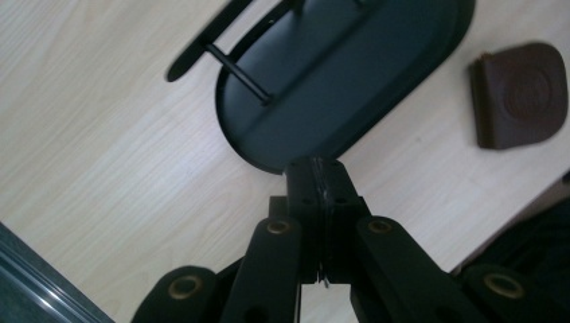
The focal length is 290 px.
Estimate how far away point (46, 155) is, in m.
0.314
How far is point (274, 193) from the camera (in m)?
0.329
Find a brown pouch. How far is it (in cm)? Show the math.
Pixel: (519, 88)
Opposite edges: (514, 49), (525, 143)
Size in the image = √((525 - 514)² + (143 - 49)²) = 95 px
True size ≈ 9.7 cm
Distance from the camera = focal length · true size / size in the image = 290 · 9.7 / 95 = 29.6 cm
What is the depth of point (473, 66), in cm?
30.5
